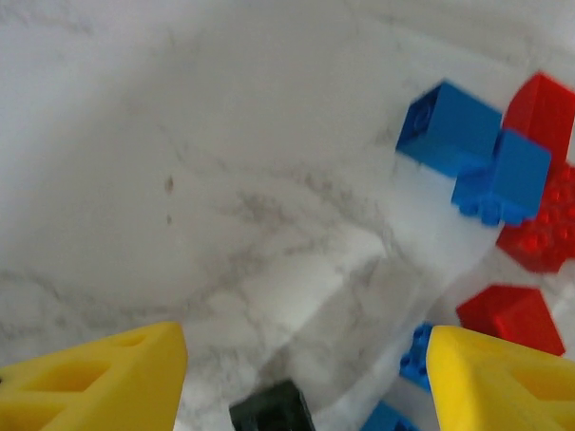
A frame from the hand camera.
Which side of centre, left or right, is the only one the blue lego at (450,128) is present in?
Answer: right
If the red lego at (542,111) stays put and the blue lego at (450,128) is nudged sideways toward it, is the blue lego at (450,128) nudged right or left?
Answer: right
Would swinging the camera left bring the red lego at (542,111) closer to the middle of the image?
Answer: no
